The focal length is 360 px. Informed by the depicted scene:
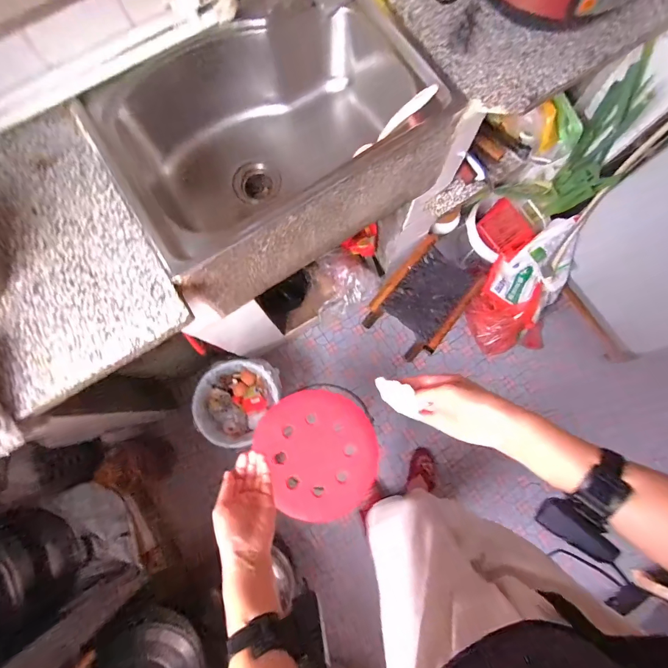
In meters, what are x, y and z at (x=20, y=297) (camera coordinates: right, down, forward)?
(-0.484, -0.056, 0.552)

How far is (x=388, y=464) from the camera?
1267mm

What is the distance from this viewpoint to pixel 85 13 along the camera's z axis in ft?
1.842

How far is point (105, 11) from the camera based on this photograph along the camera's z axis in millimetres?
570

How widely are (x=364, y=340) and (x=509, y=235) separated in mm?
592

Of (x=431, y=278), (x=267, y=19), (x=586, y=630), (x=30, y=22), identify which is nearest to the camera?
(x=586, y=630)

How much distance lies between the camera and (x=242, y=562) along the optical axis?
0.453 metres

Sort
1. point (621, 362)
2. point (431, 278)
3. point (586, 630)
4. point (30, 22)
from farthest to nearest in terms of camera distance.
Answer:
point (621, 362), point (431, 278), point (30, 22), point (586, 630)

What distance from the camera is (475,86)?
61.6 centimetres

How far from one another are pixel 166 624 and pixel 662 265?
1.774 meters

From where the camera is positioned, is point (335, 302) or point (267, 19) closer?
point (267, 19)

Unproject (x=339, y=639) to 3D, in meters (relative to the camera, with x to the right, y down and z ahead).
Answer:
(0.016, 0.923, 1.080)

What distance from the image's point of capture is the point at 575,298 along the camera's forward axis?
4.071 ft

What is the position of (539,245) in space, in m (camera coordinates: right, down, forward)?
(0.638, -0.275, 1.109)

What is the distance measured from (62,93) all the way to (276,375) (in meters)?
0.789

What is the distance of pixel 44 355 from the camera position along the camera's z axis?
540 millimetres

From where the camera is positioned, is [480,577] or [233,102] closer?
[480,577]

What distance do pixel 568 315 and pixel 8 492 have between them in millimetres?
1743

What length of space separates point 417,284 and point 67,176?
0.873 metres

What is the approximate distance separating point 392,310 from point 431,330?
133 millimetres

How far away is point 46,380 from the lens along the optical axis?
1.754 feet

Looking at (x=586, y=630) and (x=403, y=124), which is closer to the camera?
(x=586, y=630)

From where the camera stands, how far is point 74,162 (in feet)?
1.945
